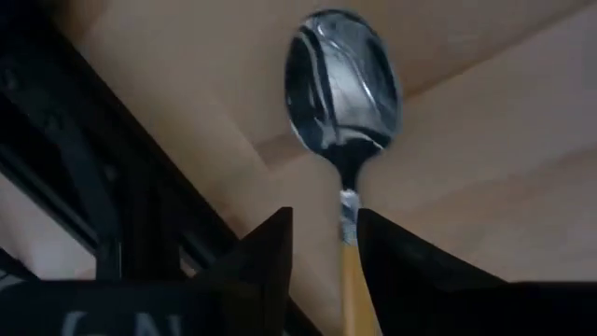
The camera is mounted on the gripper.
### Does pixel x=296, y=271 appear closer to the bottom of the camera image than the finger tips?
yes

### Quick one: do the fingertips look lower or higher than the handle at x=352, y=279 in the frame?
higher

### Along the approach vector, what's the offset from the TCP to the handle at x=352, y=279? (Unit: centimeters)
2.7

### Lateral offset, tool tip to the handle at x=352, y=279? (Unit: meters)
0.016 right

